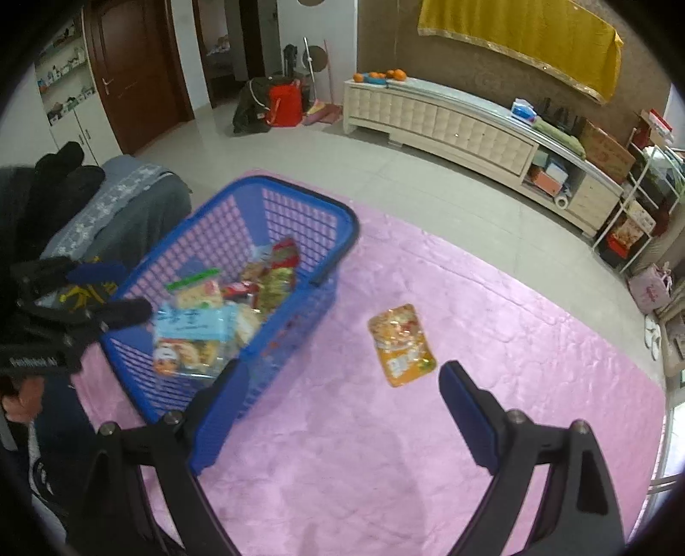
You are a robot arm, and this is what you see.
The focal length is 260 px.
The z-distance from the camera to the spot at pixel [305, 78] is 1.36 m.
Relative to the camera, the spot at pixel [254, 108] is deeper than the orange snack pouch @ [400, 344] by 1.07 m.
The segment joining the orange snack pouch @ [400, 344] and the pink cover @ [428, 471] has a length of 0.15 m.
